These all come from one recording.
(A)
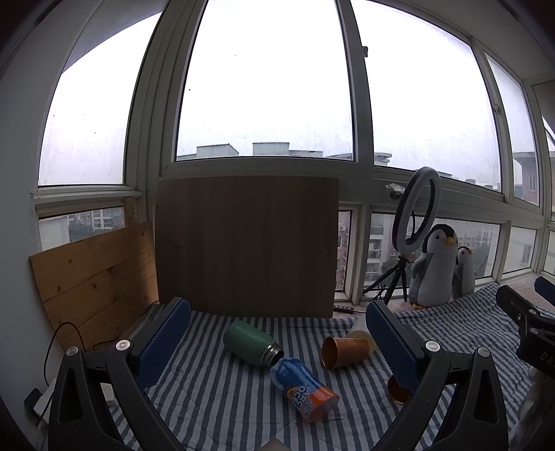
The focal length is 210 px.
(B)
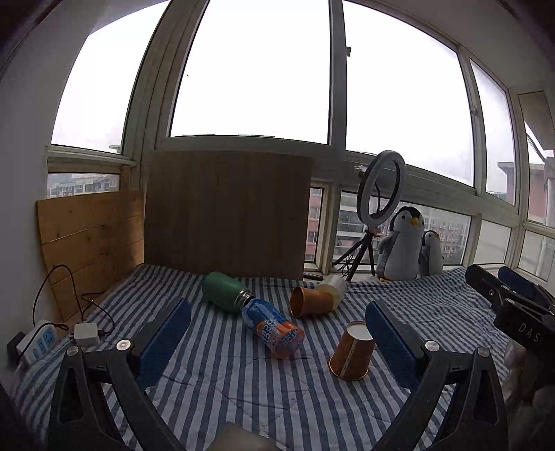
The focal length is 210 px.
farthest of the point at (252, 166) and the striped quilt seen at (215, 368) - the point at (252, 166)
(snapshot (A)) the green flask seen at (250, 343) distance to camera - 38.5 centimeters
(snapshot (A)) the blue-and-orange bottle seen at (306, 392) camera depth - 26.1 centimeters
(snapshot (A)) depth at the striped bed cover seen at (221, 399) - 28.6 centimeters
